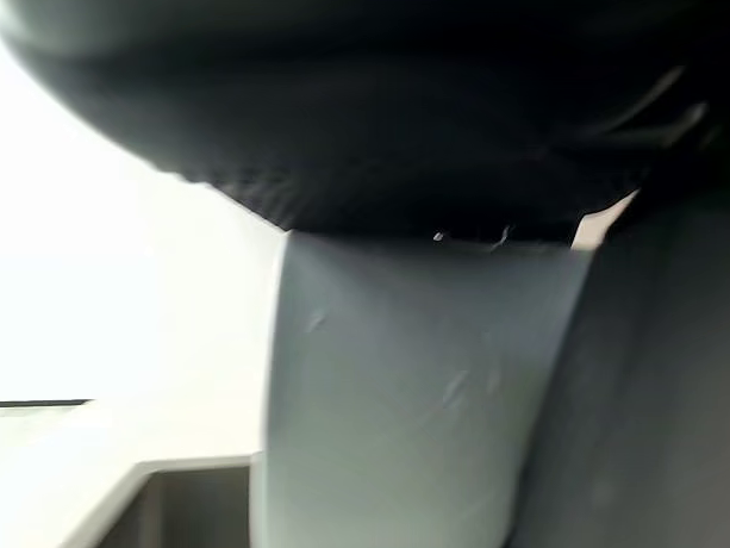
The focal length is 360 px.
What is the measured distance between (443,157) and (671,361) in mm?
57

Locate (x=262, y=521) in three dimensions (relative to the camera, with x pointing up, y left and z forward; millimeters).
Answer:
(-82, 34, 118)

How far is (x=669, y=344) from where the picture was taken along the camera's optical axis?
2.52 inches

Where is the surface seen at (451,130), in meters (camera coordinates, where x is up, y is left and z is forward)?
(0.023, -0.014, 0.059)

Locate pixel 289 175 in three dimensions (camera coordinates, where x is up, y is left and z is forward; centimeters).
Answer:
(1.8, 1.3, 6.7)

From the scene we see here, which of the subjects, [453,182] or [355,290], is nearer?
[453,182]

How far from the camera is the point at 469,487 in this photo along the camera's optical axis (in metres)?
0.095

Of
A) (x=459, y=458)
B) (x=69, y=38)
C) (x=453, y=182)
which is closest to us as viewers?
(x=69, y=38)

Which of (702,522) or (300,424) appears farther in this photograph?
(300,424)

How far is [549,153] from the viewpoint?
0.199ft

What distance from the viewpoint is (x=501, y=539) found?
0.300ft

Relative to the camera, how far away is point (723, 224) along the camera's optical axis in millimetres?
61

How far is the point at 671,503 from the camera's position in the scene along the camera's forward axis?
6.2cm

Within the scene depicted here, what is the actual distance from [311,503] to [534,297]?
0.095m

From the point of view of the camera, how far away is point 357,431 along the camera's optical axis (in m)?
0.103

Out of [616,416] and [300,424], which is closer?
[616,416]

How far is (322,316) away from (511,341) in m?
0.051

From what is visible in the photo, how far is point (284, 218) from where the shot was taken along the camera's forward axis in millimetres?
83

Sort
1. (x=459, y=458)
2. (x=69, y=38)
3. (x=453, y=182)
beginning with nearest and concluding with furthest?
(x=69, y=38), (x=453, y=182), (x=459, y=458)

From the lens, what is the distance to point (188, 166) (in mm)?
64

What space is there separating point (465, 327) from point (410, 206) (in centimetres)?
3.5

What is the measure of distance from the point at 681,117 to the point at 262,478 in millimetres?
136
